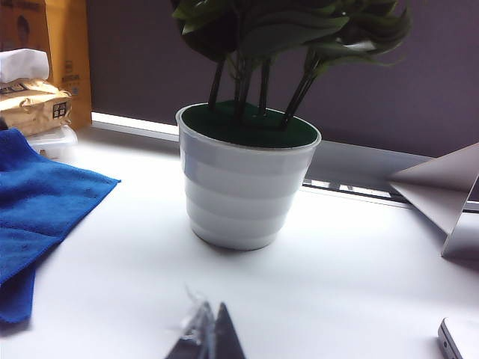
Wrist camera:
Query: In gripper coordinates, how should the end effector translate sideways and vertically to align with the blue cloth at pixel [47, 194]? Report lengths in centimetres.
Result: To center the blue cloth at pixel [47, 194] on the tool axis, the gripper moves 23.7 centimetres to the left and 13.9 centimetres down.
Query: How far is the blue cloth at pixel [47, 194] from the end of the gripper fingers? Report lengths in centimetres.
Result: Around 40.0 centimetres to the blue cloth at pixel [47, 194].
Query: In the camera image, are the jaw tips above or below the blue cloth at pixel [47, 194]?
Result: In the camera image, the jaw tips are below the blue cloth at pixel [47, 194].
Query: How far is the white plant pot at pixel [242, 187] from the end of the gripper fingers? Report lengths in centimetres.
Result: Around 23.7 centimetres to the white plant pot at pixel [242, 187].
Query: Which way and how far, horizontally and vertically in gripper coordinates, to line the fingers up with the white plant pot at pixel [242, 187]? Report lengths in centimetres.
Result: The in-plane displacement from the gripper axis to the white plant pot at pixel [242, 187] amounts to 0.3 centimetres to the right and 8.7 centimetres down.
